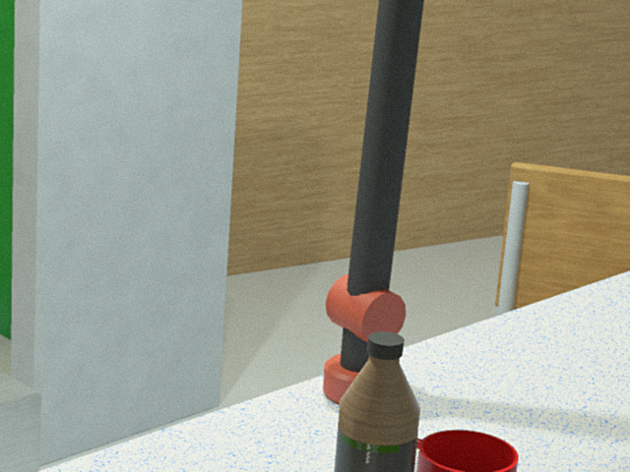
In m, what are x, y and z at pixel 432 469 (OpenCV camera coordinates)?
(0.102, 0.203, 1.350)

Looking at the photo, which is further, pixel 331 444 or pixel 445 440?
pixel 331 444

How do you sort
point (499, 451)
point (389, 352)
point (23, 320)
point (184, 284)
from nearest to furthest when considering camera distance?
point (389, 352), point (499, 451), point (23, 320), point (184, 284)

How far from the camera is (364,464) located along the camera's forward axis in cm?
128.5

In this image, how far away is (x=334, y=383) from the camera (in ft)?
5.349

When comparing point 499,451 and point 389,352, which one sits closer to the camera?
point 389,352

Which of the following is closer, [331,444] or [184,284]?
[331,444]

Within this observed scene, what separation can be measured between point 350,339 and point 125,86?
1.681 meters

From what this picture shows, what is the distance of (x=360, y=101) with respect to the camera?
4.593 m

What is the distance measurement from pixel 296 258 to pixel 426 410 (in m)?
3.010

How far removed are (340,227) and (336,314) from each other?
3070mm

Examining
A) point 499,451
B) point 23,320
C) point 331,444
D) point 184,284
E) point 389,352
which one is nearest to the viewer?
point 389,352

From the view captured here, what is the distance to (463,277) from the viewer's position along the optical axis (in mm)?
4656

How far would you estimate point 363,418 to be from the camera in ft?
4.181

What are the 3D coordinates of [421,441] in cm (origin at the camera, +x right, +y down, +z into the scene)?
(9.6, 18.4, 138.9)

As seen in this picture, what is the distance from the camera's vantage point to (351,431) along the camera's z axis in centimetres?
128.3

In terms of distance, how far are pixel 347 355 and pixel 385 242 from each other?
0.432 ft

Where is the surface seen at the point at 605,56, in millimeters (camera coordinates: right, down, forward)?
(954, -589, 5085)

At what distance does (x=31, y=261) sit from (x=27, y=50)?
433 mm

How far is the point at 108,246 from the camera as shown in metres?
3.283

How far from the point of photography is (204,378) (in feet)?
11.828

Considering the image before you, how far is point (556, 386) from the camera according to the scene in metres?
1.722

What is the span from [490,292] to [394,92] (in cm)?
305.7
